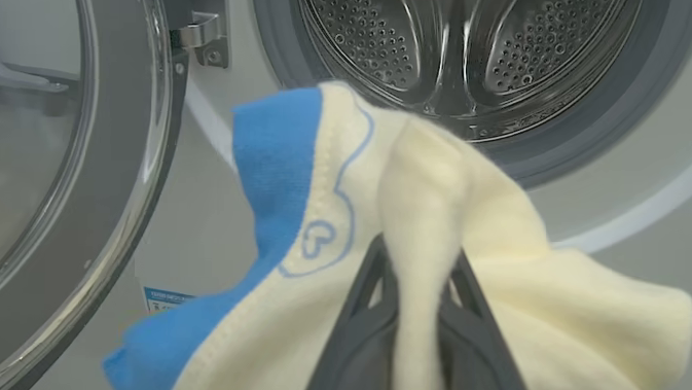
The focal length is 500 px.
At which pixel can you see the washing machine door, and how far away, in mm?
(132,155), 298 mm

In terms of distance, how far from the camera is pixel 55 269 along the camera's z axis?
0.977ft

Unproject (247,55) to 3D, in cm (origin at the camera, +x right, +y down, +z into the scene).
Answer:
(-8.1, -11.6, 43.5)

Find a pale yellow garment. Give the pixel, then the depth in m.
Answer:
[538,297], 0.110 m

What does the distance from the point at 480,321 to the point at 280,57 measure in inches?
15.01

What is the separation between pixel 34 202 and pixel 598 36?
41.9 cm

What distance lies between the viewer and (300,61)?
16.86 inches

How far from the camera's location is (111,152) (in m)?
0.30

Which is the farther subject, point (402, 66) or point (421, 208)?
point (402, 66)

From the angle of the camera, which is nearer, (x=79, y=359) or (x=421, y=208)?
(x=421, y=208)

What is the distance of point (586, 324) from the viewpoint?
10.8cm

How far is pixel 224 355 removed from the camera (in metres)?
0.12

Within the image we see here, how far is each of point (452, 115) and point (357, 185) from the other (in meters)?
0.37

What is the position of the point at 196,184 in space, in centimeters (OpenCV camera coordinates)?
(-13.6, -0.9, 48.7)

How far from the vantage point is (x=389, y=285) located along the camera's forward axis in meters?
0.09

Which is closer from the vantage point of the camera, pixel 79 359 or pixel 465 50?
pixel 465 50

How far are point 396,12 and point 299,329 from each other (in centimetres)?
37.0

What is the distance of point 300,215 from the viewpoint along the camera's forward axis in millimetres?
126

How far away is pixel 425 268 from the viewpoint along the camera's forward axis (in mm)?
93
